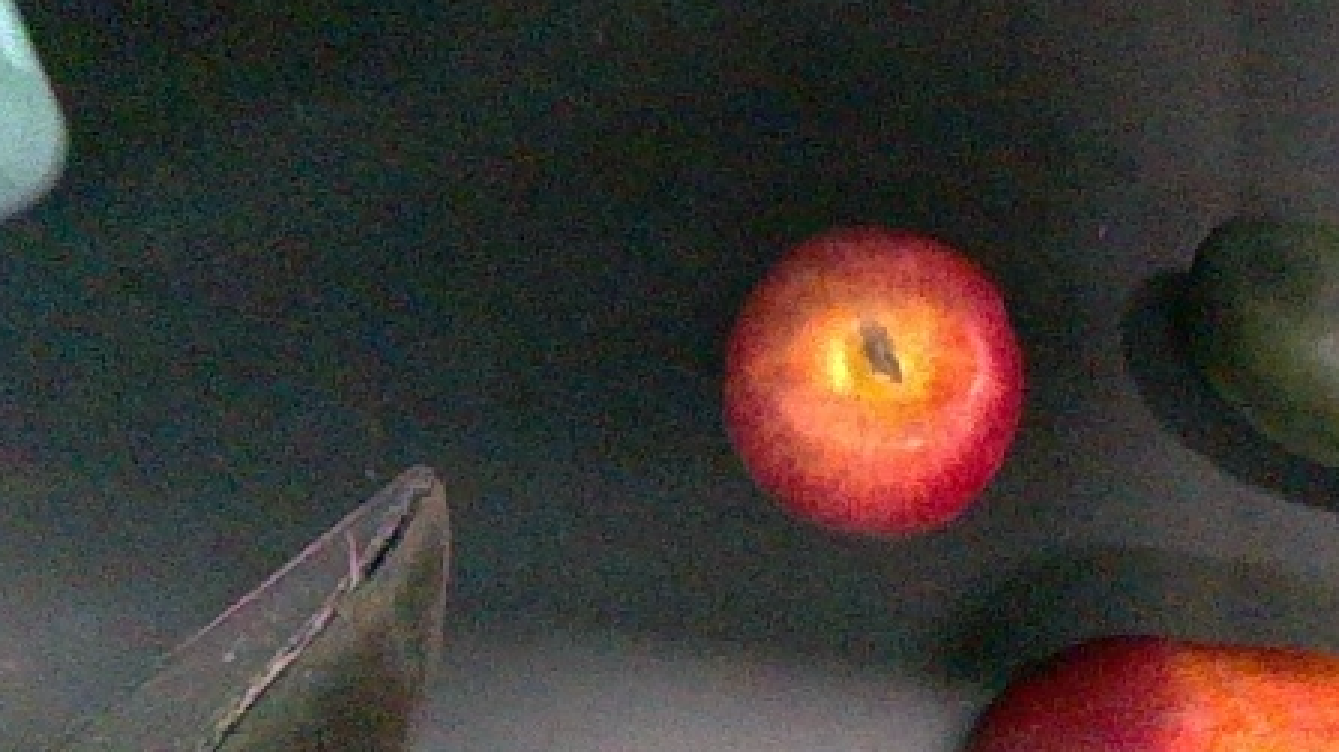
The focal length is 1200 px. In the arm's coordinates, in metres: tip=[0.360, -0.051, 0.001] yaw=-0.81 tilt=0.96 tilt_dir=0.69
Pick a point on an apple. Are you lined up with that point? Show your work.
Apple: pixel (876, 361)
Where the gripper would land if lowered vertically: (772, 705)
Offset right in the picture: about 0.016 m
Offset up in the picture: about 0.066 m
Picture right, in the arm's axes = (cos(yaw), sin(yaw)) = (cos(-0.81), sin(-0.81)) = (0.689, -0.724)
Picture up, in the arm's axes = (-sin(yaw), cos(yaw)) = (0.724, 0.689)
Move = offset right * picture right + offset up * picture up = 0.016 * (0.689, -0.724) + 0.066 * (0.724, 0.689) = (0.059, 0.034) m
Target = tip + move = (0.360, -0.051) + (0.059, 0.034) = (0.419, -0.017) m
Length of the move = sqrt(0.059^2 + 0.034^2) = 0.068 m
Lined up (within 0.02 m)? 0.068 >= 0.02, so no
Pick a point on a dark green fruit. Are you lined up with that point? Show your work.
Dark green fruit: pixel (1322, 337)
Where the gripper would land if lowered vertically: (772, 705)
Offset right in the picture: about 0.124 m
Offset up in the picture: about 0.081 m
Picture right, in the arm's axes = (cos(yaw), sin(yaw)) = (cos(-0.81), sin(-0.81)) = (0.689, -0.724)
Picture up, in the arm's axes = (-sin(yaw), cos(yaw)) = (0.724, 0.689)
Move = offset right * picture right + offset up * picture up = 0.124 * (0.689, -0.724) + 0.081 * (0.724, 0.689) = (0.144, -0.034) m
Target = tip + move = (0.360, -0.051) + (0.144, -0.034) = (0.504, -0.085) m
Length of the move = sqrt(0.144^2 + (-0.034)^2) = 0.148 m
Lined up (within 0.02 m)? 0.148 >= 0.02, so no
